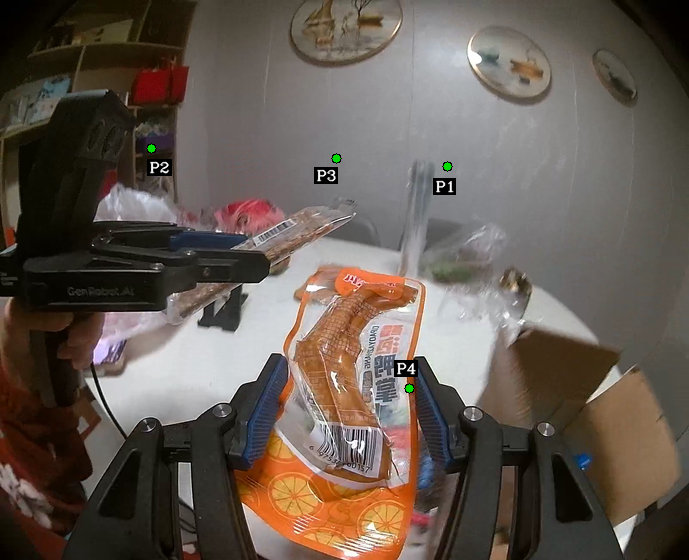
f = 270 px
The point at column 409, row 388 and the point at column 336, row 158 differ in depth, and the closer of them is the point at column 409, row 388.
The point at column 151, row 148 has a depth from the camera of 997 mm.
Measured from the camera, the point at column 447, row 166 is 1027 mm away.
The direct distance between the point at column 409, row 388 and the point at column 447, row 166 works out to 1186 mm.
